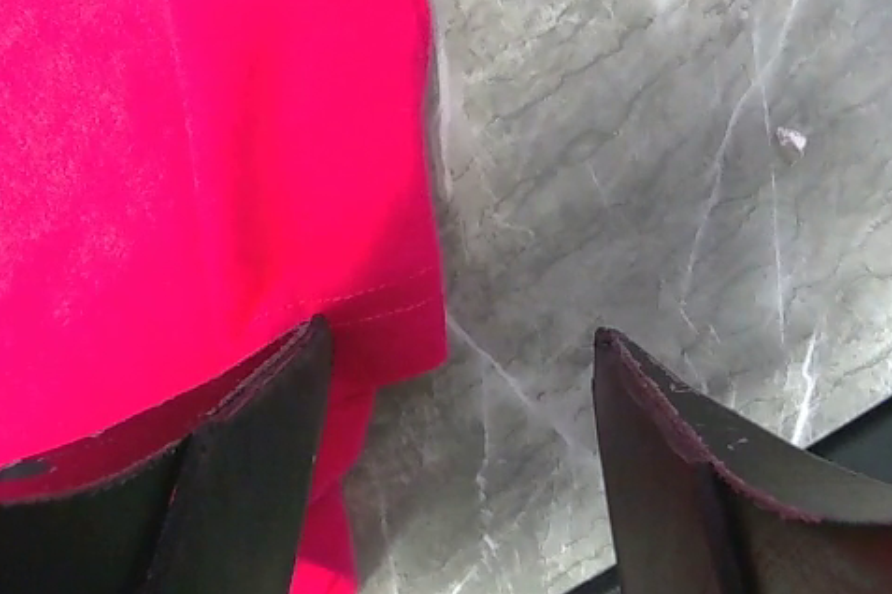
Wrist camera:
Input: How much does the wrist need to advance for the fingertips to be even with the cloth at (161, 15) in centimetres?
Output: about 4.7cm
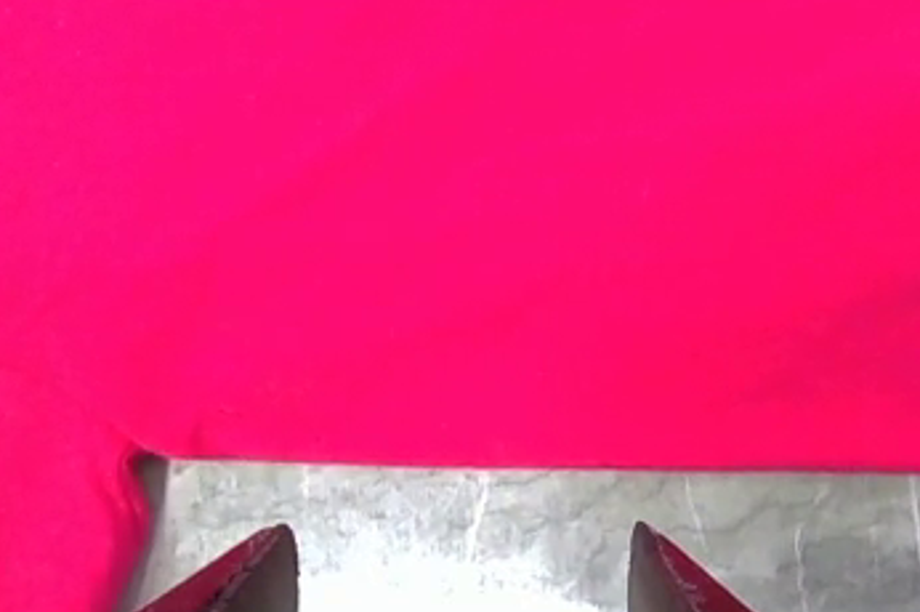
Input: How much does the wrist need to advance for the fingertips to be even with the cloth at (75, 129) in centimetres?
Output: about 12.9cm
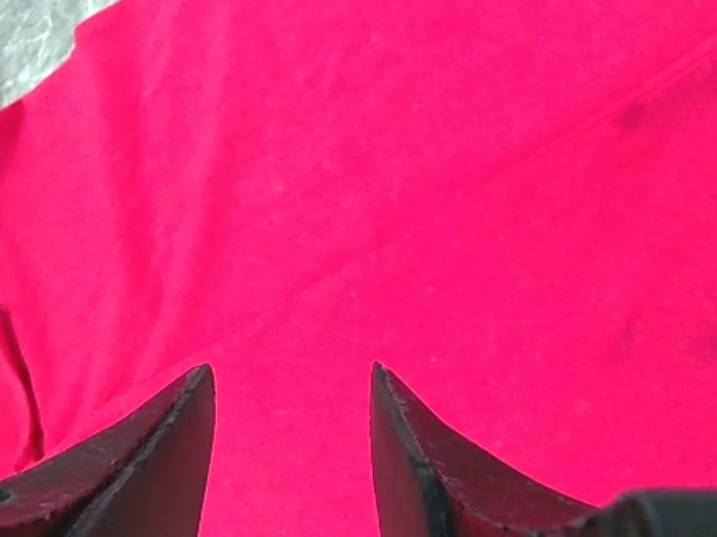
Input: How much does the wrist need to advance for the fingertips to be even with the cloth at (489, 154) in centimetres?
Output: about 12.0cm
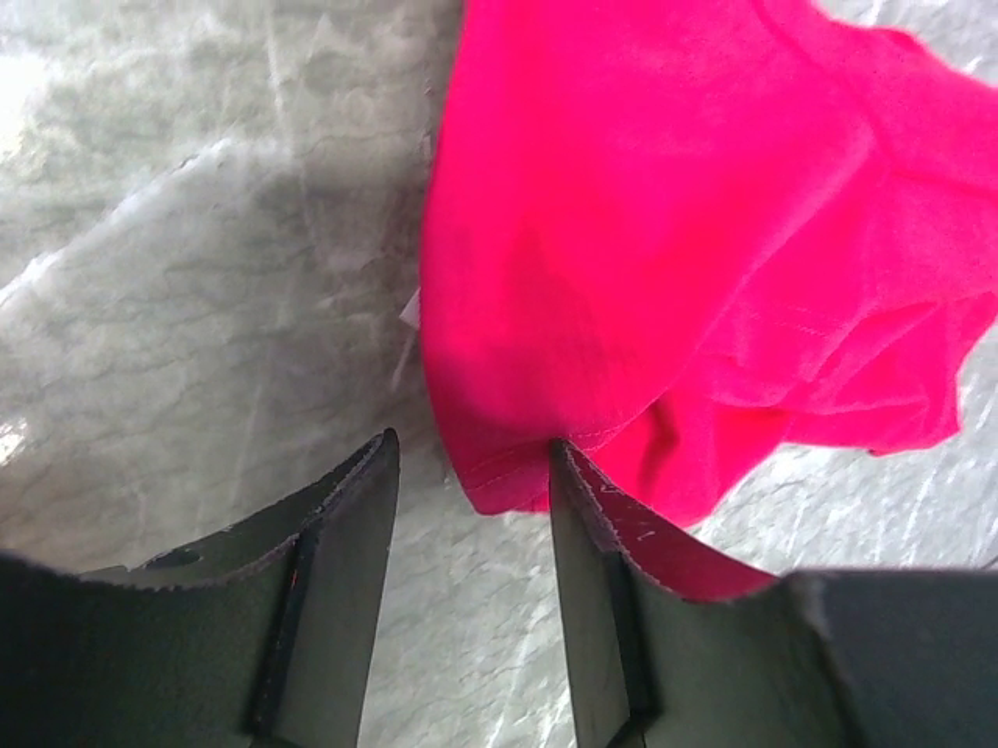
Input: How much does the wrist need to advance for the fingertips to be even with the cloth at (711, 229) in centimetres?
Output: about 6.8cm
